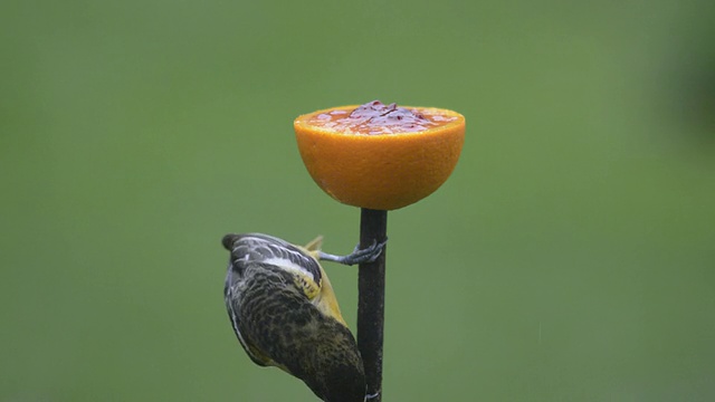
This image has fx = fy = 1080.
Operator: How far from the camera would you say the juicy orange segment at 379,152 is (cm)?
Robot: 46.7 centimeters from the camera.
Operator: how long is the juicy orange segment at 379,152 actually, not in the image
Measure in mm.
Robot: I make the juicy orange segment at 379,152 about 70 millimeters.
